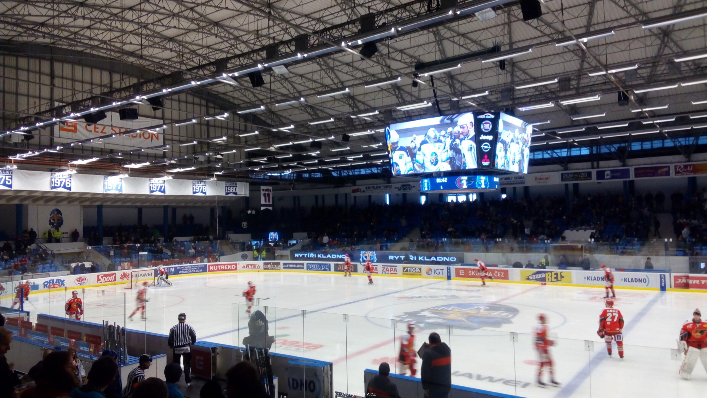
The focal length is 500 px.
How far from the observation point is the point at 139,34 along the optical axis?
22078 millimetres

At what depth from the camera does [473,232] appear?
119 ft

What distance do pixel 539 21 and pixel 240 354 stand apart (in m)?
17.8

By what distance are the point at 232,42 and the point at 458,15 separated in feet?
52.6

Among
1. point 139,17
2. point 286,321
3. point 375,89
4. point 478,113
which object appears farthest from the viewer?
point 375,89

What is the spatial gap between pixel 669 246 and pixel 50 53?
1384 inches

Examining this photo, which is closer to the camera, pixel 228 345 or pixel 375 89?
pixel 228 345

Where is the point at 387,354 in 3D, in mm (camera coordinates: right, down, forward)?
(532, 2414, 7715)

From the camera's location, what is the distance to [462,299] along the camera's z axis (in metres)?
20.5

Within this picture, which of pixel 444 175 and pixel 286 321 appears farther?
pixel 444 175

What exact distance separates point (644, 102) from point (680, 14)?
1554cm

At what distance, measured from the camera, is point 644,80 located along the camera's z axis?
77.1 ft

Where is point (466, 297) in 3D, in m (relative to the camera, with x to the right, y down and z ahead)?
(4.78, 4.17, 21.17)

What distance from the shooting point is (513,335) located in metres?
7.45

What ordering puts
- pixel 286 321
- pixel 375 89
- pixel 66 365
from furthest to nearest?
pixel 375 89 → pixel 286 321 → pixel 66 365

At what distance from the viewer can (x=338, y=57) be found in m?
25.7

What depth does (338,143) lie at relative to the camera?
37.1 metres

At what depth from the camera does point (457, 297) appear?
69.1 feet

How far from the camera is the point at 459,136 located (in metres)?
17.5

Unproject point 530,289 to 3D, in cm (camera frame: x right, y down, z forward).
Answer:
(819, 418, 2302)

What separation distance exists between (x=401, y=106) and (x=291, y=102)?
5106mm

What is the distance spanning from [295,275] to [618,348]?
26.7 meters

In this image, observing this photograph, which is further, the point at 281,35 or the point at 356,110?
the point at 356,110
